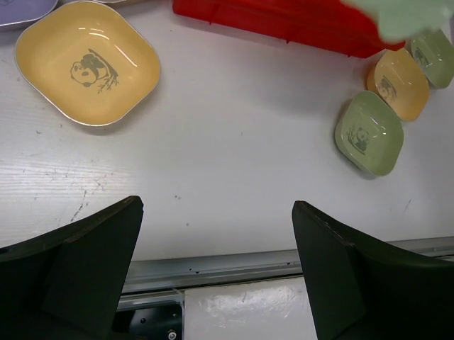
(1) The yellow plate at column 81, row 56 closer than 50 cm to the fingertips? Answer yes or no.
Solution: Yes
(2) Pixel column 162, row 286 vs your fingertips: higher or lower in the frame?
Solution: Lower
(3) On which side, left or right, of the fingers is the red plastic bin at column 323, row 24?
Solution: Right
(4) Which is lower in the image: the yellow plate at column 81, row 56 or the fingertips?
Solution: The fingertips
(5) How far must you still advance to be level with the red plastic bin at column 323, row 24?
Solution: 37.5 cm
